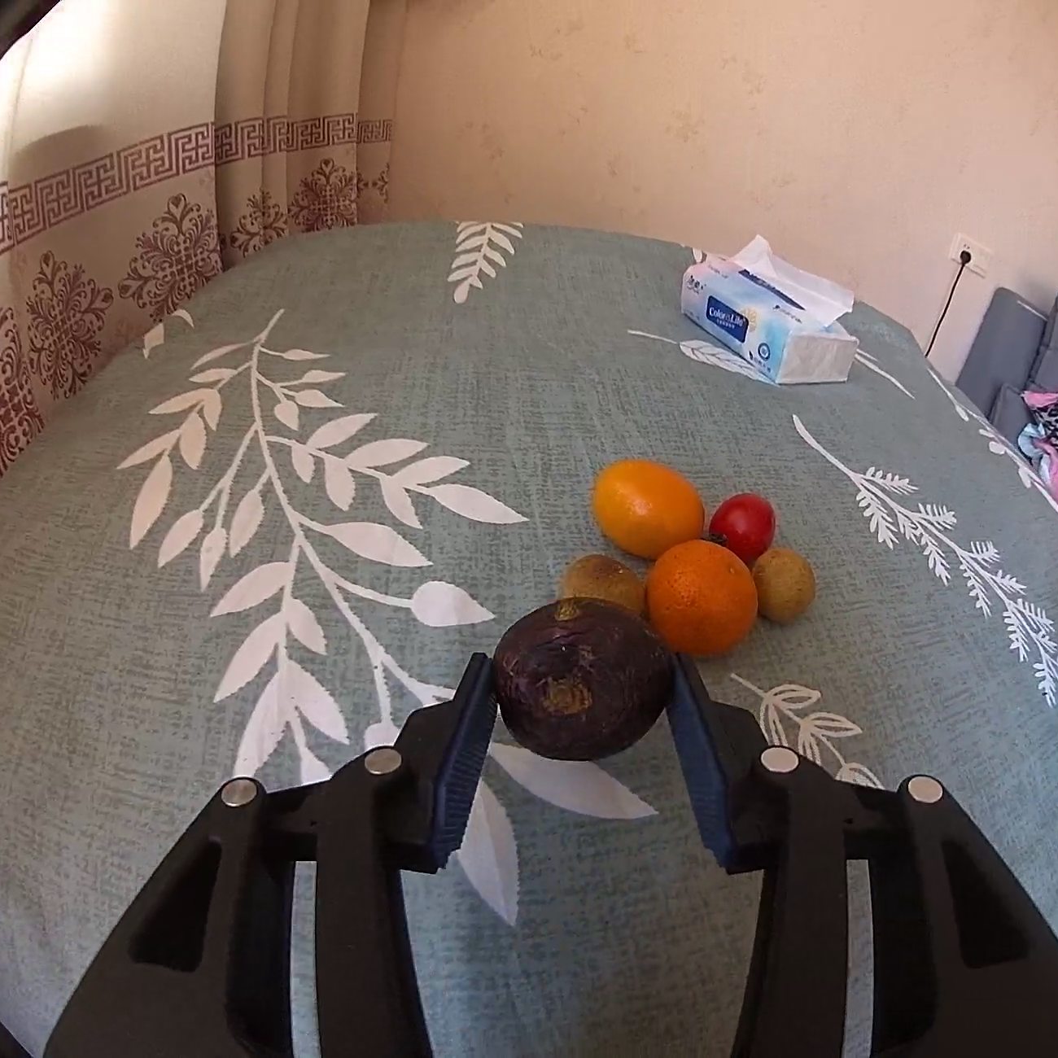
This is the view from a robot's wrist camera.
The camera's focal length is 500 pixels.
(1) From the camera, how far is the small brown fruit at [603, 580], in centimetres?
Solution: Approximately 16.1 cm
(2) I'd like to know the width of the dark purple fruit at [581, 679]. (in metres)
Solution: Approximately 0.041 m
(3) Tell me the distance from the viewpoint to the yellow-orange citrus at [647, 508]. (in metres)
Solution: Approximately 0.183 m
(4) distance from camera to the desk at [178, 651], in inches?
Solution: Approximately 5.2 in
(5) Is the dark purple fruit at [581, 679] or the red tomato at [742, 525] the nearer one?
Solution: The dark purple fruit
